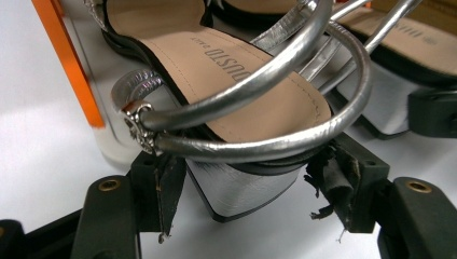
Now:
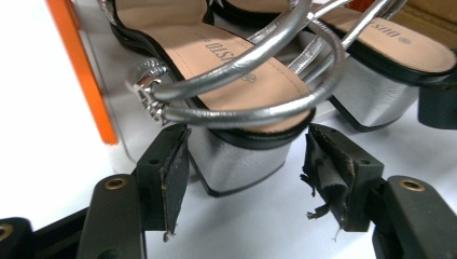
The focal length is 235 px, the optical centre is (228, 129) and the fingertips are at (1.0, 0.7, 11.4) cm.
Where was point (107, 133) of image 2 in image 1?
[94, 117]
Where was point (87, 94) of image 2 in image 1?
[73, 82]
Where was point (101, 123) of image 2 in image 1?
[88, 108]
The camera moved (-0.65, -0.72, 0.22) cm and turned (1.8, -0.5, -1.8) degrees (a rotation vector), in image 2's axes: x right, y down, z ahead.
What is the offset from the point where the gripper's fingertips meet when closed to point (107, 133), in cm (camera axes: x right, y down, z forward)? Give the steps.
Same point in image 1: (94, 117)
Lens distortion: small
Corrected for the turn = (94, 117) rotated by (-1.8, 0.5, 1.8) degrees = (97, 120)
Disparity in y = 120 - 133 = -13 px
Pixels from centre = 120 - 129 = -9 px
Depth = (focal length * move down - pixels from centre * move ahead) / disparity = (235 * (-0.72) - (-9) * 0.22) / (-13) = (-169.2 - (-1.98)) / (-13) = -167.22 / (-13) = 12.9 cm
Right of the camera = (x - centre x) * depth / focal length = (107 - 228) * 12.9 / 235 = -6.6 cm
Down from the camera = (y - centre y) * depth / focal length = (133 - 129) * 12.9 / 235 = 0.2 cm
Offset = (right, down, depth) - fingertips = (-6.6, 0.2, 12.9) - (1.0, 0.7, 11.4) = (-7.6, -0.5, 1.5) cm
Is that point where the fingertips would close? no
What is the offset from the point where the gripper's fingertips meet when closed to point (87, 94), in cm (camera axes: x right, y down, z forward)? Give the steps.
Same point in image 1: (73, 82)
Lens distortion: small
Corrected for the turn = (73, 82) rotated by (-1.8, 0.5, 1.8) degrees = (78, 85)
Disparity in x = 78 - 87 = -9 px, too small to triangulate
Depth ≈ 11.5 cm
Right of the camera = (x - centre x) * depth / focal length = (87 - 228) * 11.5 / 235 = -6.9 cm
Down from the camera = (y - centre y) * depth / focal length = (94 - 129) * 11.5 / 235 = -1.7 cm
Offset = (right, down, depth) - fingertips = (-6.9, -1.7, 11.5) - (1.0, 0.7, 11.4) = (-7.9, -2.4, 0.1) cm
Is that point where the fingertips would close? no
